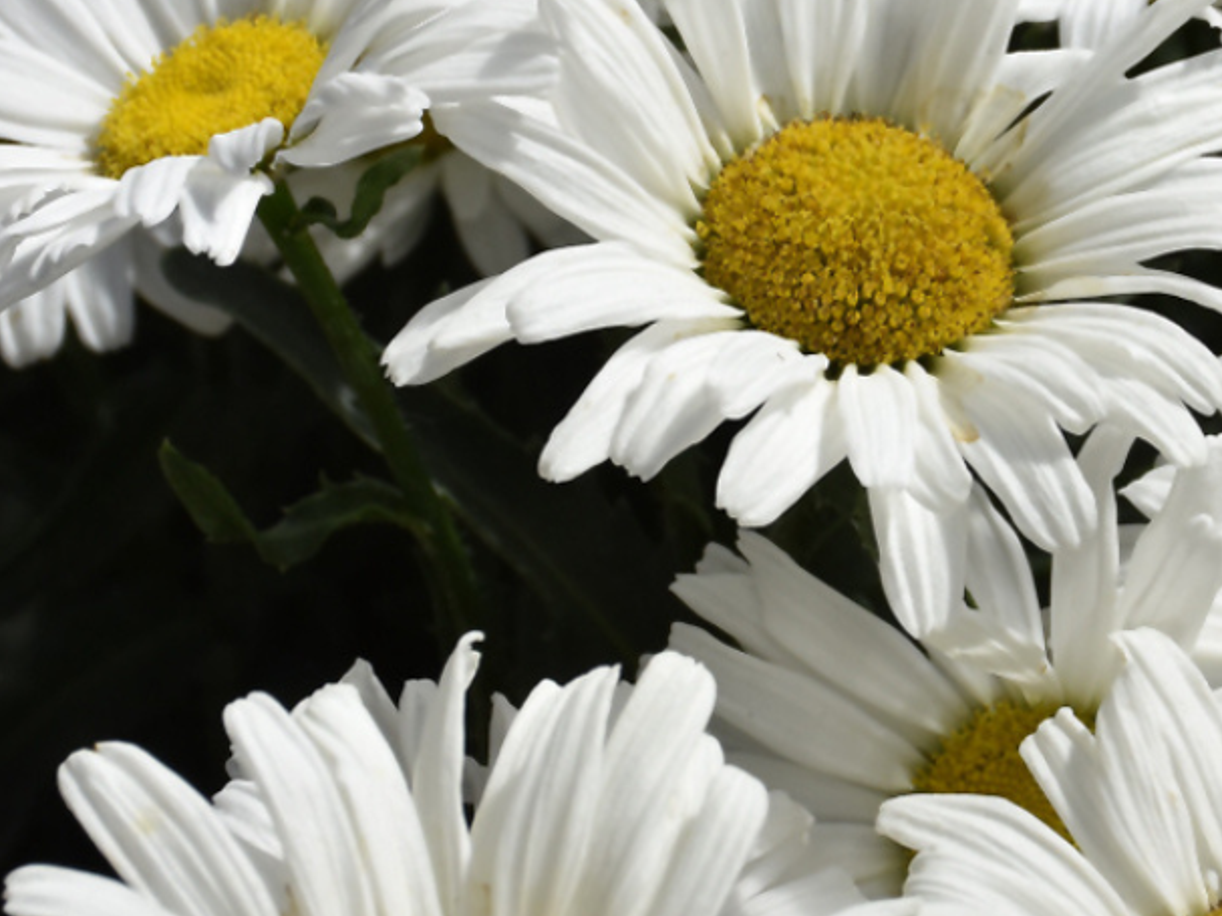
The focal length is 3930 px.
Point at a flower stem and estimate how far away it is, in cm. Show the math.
Position in the image: (375, 409)
Endpoints: (276, 184), (476, 623)
Size in pixels = sqrt((476 - 276)^2 + (623 - 184)^2) = 482 px
Real size ≈ 4.1 cm
Depth = focal length * real size / size in pixels = 3930 * 4.1 / 482 = 33.4 cm
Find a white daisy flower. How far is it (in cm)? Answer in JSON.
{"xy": [870, 214], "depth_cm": 32.4}
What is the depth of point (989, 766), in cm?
32.4
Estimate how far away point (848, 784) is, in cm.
32.5
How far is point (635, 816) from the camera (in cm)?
29.4
